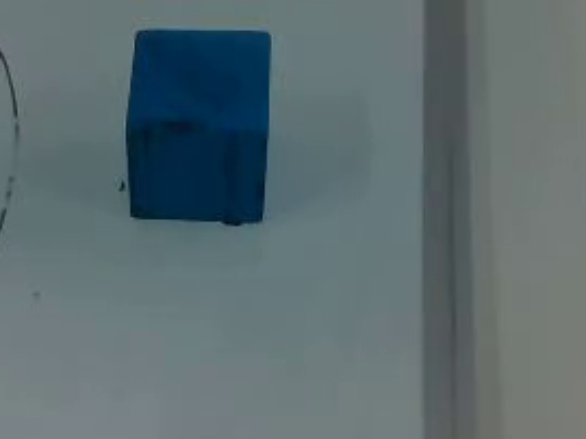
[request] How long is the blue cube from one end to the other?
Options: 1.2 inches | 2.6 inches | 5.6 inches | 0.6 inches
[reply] 2.6 inches
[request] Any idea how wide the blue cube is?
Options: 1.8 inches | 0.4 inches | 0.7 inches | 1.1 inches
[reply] 1.8 inches
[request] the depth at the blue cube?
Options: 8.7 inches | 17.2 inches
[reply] 17.2 inches
